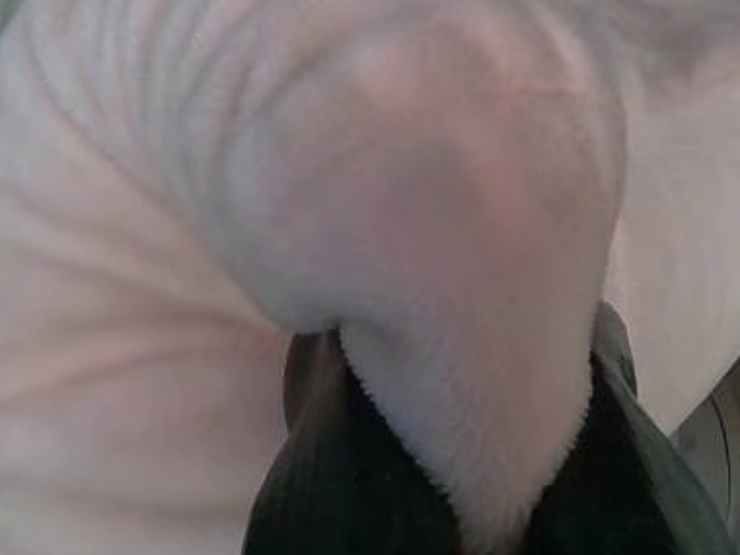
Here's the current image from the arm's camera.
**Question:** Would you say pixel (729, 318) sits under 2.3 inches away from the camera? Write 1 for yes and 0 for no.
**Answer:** 0

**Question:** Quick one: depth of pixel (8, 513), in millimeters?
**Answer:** ~125 millimeters.

